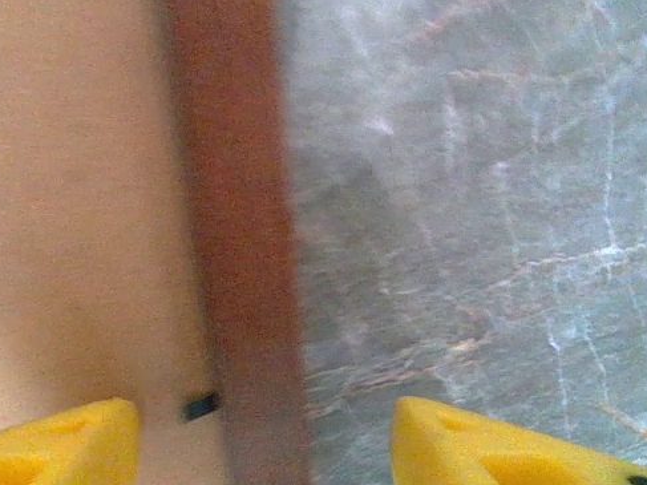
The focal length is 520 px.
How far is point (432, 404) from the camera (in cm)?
8.6
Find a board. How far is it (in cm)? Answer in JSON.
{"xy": [4, 152], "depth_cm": 8.5}
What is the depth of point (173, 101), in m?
0.084
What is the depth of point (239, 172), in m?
0.090
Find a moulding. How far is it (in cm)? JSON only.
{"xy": [230, 178], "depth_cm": 9.0}
